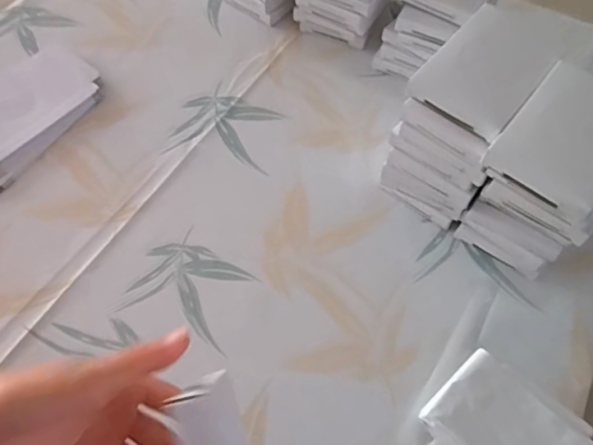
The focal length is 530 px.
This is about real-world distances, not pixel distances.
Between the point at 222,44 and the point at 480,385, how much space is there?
50.6cm

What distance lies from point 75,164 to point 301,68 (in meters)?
0.29

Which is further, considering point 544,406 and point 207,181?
point 207,181

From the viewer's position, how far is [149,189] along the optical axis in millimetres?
553

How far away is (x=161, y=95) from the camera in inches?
24.67

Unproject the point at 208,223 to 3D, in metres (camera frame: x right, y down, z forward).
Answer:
(-0.089, 0.002, 0.534)

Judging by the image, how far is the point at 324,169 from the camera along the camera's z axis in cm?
57.8

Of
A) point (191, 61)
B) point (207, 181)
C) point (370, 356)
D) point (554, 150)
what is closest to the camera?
point (554, 150)

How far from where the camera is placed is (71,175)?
55.9 cm

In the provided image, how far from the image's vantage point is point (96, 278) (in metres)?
0.50

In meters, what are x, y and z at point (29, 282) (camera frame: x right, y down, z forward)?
(-0.247, 0.055, 0.492)

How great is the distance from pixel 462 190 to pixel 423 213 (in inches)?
2.91

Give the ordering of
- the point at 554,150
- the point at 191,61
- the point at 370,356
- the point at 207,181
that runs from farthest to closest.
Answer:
the point at 191,61 → the point at 207,181 → the point at 370,356 → the point at 554,150

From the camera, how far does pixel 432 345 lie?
47.3 cm

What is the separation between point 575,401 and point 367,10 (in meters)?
0.45

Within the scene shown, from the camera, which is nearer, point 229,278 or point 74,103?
point 229,278

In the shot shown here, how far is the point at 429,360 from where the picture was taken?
0.46 m

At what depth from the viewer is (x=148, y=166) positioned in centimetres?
57.0

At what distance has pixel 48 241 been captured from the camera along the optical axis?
0.52m

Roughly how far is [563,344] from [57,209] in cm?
50.3

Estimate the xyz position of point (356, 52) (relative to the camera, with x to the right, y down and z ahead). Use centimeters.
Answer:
(7.6, -21.5, 67.8)

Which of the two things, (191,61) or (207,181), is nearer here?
(207,181)

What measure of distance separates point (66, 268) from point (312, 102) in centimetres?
32.5
